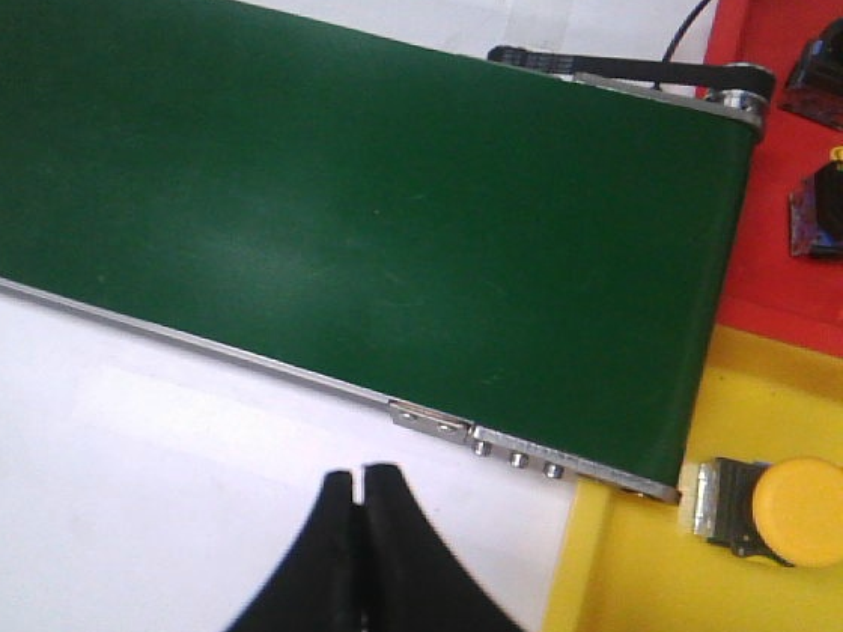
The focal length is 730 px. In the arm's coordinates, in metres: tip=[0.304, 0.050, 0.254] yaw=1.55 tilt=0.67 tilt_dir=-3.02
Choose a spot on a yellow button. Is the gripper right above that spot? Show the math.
Yellow button: pixel (798, 495)
Going straight down, the gripper lands at: (422, 541)
Gap right in the picture ≈ 0.131 m
Gap up in the picture ≈ 0.011 m
Picture right, in the arm's axes = (cos(yaw), sin(yaw)) = (cos(1.55), sin(1.55)) = (0.021, 1.000)
Picture up, in the arm's axes = (-sin(yaw), cos(yaw)) = (-1.000, 0.021)
Move = gap right · picture right + gap up · picture up = 0.131 · (0.021, 1.000) + 0.011 · (-1.000, 0.021) = (-0.008, 0.131) m
Target = tip + move = (0.304, 0.050) + (-0.008, 0.131) = (0.296, 0.181) m
Length of the move = √((-0.008)² + 0.131²) = 0.131 m
Lined up (within 0.02 m)? 0.131 ≥ 0.02, so no
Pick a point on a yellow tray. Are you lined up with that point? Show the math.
Yellow tray: pixel (667, 619)
Going straight down, the gripper lands at: (422, 541)
Gap right in the picture ≈ 0.101 m
Gap up in the picture ≈ -0.034 m
Picture right, in the arm's axes = (cos(yaw), sin(yaw)) = (cos(1.55), sin(1.55)) = (0.021, 1.000)
Picture up, in the arm's axes = (-sin(yaw), cos(yaw)) = (-1.000, 0.021)
Move = gap right · picture right + gap up · picture up = 0.101 · (0.021, 1.000) + (-0.034) · (-1.000, 0.021) = (0.036, 0.100) m
Target = tip + move = (0.304, 0.050) + (0.036, 0.100) = (0.340, 0.150) m
Length of the move = √(0.036² + 0.100²) = 0.106 m
Lined up (within 0.02 m)? 0.106 ≥ 0.02, so no
